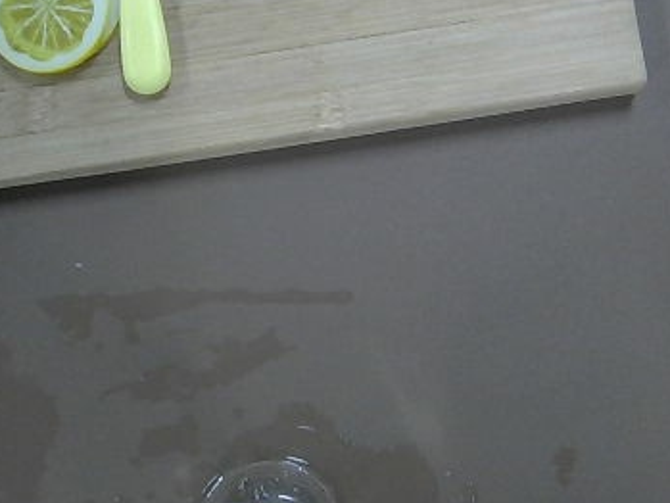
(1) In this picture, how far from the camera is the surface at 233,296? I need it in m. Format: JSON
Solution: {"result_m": 0.416}
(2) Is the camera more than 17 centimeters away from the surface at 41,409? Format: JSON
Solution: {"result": true}
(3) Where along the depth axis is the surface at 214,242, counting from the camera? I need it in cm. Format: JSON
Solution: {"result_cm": 41.9}
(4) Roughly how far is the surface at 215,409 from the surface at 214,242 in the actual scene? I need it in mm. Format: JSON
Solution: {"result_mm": 78}
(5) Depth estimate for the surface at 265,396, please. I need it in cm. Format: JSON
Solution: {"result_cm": 41.2}
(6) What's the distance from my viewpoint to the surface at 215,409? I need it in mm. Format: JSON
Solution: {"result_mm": 412}
